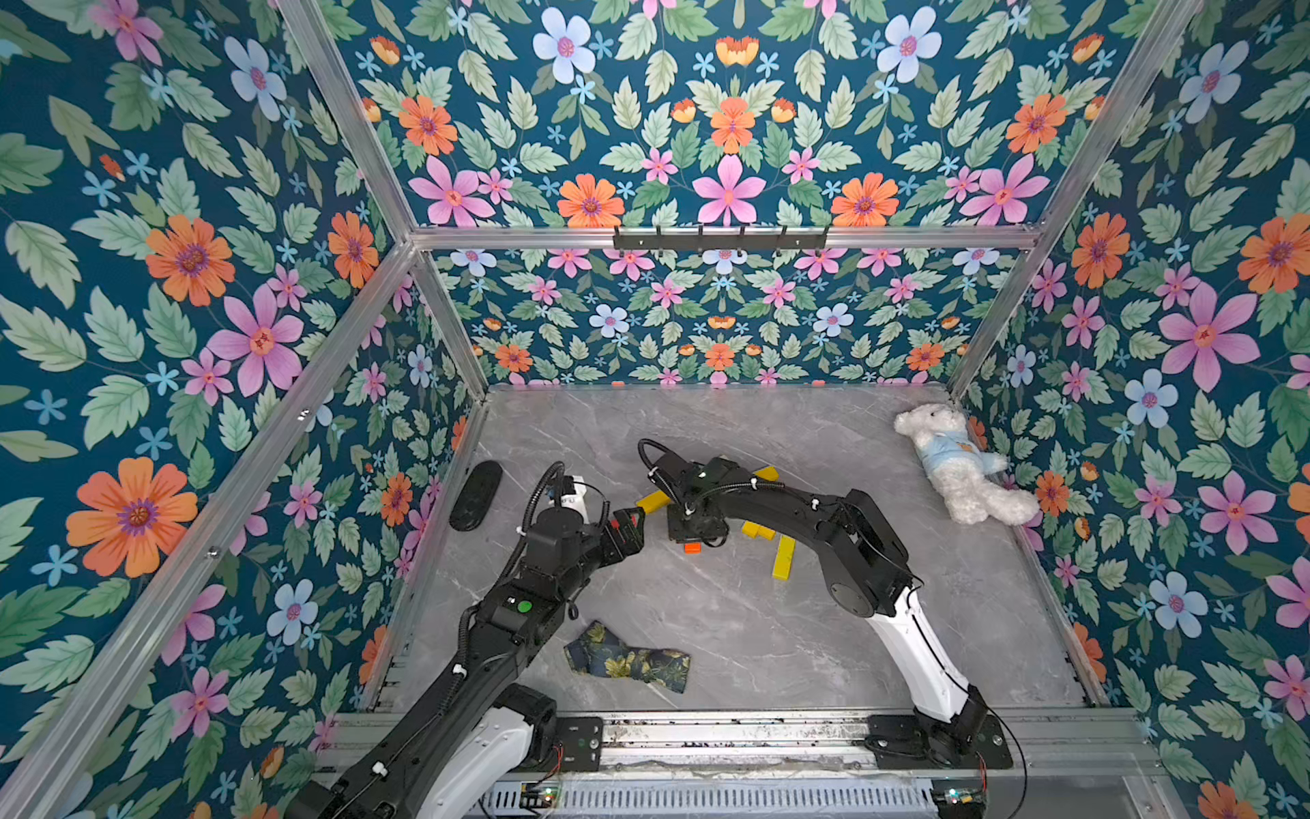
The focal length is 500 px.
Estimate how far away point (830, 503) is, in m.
0.611
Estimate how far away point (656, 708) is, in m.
0.797
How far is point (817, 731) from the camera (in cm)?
76.5
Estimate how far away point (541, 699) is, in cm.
67.7
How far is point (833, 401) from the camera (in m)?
1.219
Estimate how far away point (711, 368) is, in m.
1.224
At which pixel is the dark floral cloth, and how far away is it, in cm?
(598, 650), 80.7 cm
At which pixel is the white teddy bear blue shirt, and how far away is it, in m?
(959, 470), 0.964 m
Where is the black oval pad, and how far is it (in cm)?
(481, 480), 101.9 cm
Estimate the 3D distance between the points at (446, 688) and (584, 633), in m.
0.358
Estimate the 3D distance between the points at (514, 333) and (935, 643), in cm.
100.8
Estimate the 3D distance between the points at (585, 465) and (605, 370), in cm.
26.6
